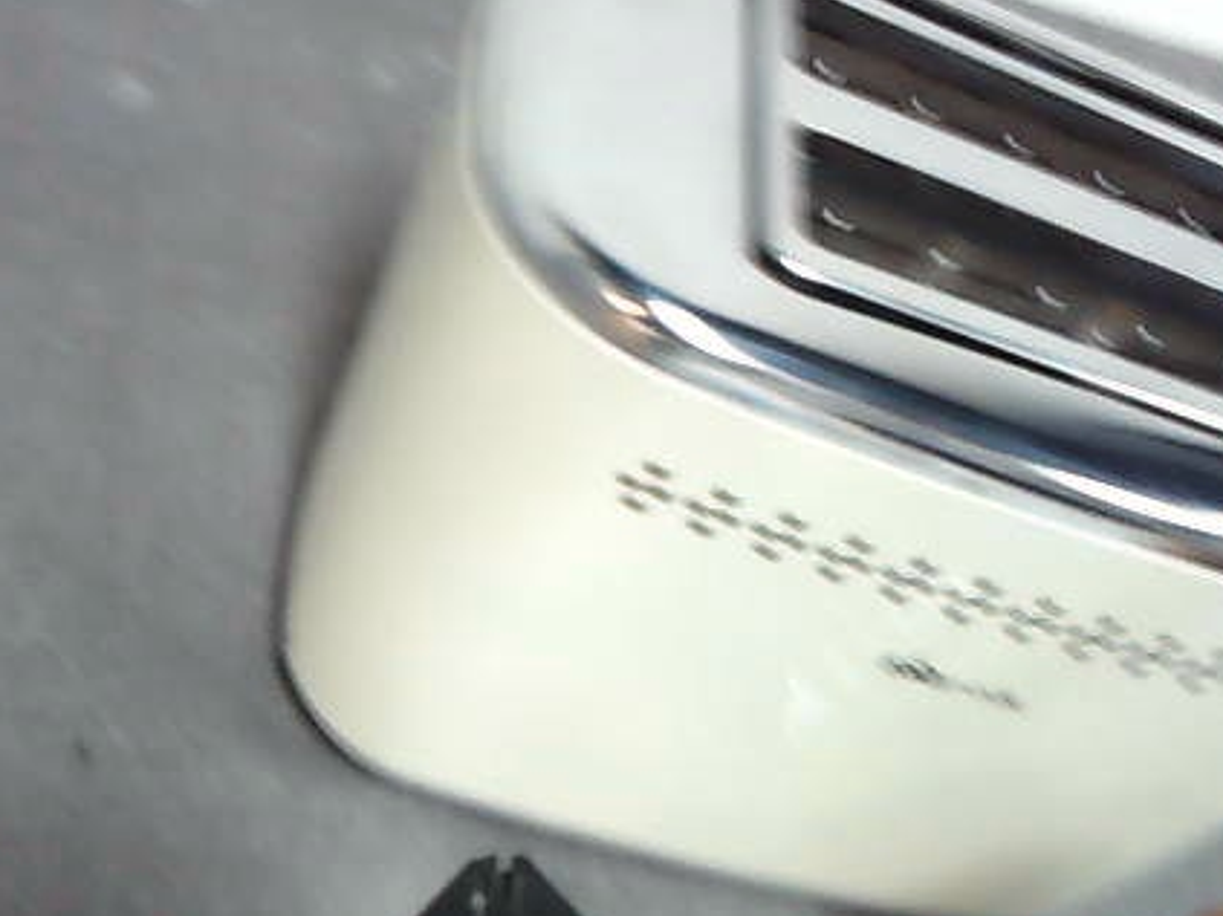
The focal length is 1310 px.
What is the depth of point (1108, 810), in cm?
30.6
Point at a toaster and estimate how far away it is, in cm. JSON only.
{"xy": [854, 486], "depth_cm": 21.9}
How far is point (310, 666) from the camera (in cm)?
32.5
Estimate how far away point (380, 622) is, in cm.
29.1
